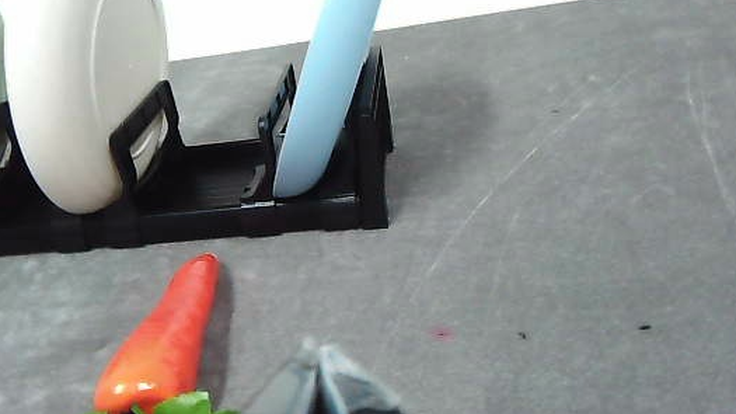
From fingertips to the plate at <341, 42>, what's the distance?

0.210 m.

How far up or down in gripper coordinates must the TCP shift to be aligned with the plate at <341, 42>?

Up by 0.050 m.

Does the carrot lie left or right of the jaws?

Left.

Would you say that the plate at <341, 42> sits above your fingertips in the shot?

Yes.

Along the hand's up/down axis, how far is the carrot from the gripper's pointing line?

Down by 0.077 m.

